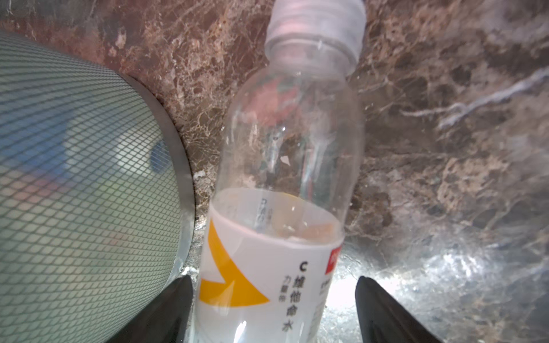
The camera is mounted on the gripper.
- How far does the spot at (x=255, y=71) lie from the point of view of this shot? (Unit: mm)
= 129
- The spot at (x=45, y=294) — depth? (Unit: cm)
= 8.3
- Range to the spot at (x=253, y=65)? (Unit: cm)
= 12.9
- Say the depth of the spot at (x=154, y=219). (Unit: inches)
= 5.0
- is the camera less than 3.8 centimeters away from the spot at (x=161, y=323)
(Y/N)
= N
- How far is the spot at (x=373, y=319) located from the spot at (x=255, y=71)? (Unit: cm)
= 13.9
